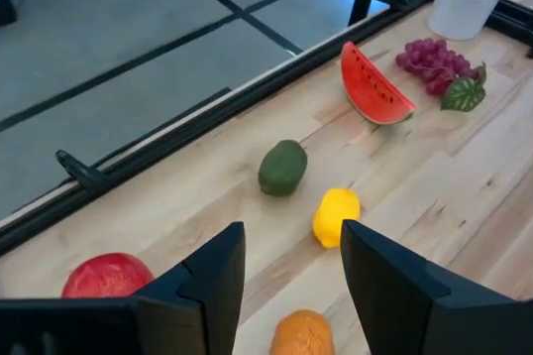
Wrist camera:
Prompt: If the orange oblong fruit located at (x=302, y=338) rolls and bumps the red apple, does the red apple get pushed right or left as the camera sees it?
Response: left

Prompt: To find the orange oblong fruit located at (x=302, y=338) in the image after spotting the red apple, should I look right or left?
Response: right

